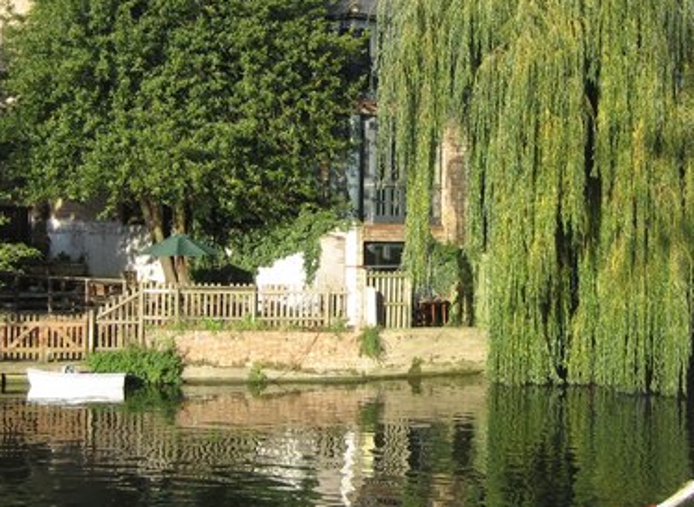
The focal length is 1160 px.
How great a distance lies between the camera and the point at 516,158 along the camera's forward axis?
73.7 ft

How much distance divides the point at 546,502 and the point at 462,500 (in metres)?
1.07

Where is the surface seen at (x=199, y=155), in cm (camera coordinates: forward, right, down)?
(2703, -345, -230)

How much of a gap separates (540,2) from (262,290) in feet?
30.1

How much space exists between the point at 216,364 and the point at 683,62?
38.6 feet

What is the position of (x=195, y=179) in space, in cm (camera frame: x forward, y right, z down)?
(2653, -347, -170)

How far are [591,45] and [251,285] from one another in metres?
10.7

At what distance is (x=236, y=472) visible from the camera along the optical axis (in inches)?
644

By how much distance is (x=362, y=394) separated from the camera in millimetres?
24576

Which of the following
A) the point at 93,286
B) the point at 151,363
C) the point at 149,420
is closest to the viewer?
the point at 149,420

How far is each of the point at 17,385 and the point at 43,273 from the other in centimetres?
710

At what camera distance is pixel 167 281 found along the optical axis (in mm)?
28593

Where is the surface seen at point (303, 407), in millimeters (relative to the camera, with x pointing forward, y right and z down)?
(22713, -852, 3005)

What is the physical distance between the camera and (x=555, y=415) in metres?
21.4

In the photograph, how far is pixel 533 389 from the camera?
24082 mm

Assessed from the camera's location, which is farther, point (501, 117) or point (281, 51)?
point (281, 51)

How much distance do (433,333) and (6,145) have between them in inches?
477

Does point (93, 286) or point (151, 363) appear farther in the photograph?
point (93, 286)

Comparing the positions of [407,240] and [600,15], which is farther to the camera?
[407,240]

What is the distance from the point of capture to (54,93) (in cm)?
2728

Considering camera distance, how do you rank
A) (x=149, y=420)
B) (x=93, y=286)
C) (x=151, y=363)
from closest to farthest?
(x=149, y=420) → (x=151, y=363) → (x=93, y=286)

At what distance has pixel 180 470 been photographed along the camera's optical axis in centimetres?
1641

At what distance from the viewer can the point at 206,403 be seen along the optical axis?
22924 mm
